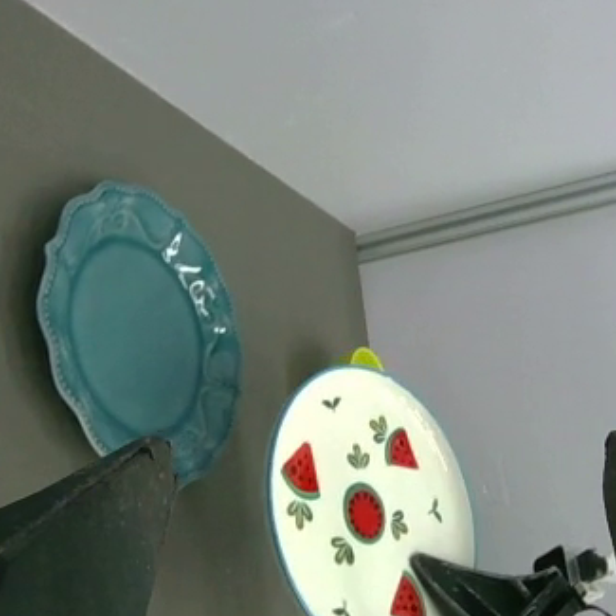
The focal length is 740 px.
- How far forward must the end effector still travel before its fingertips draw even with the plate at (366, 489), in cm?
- Approx. 18.1 cm
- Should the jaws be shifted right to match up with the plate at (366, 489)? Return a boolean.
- False
